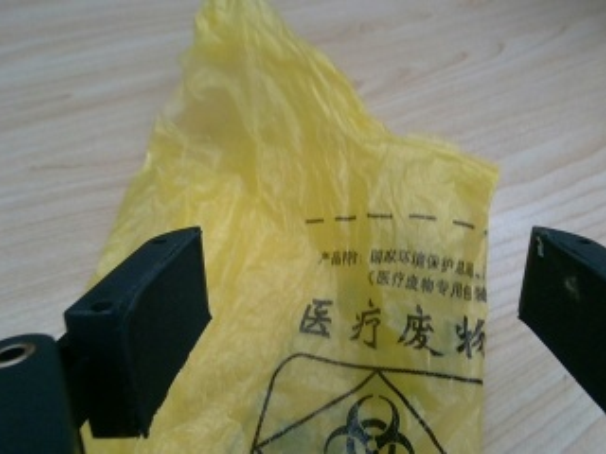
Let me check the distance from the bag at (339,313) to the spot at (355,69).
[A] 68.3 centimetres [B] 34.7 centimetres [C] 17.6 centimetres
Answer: [C] 17.6 centimetres
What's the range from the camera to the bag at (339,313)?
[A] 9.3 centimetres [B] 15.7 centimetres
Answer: [B] 15.7 centimetres
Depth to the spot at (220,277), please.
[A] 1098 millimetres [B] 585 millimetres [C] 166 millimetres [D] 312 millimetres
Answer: [C] 166 millimetres
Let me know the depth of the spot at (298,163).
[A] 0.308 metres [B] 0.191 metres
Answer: [B] 0.191 metres
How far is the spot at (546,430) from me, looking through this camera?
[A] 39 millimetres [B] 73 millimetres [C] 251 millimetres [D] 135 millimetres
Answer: [D] 135 millimetres
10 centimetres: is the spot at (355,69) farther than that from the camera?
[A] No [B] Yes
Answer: [B] Yes
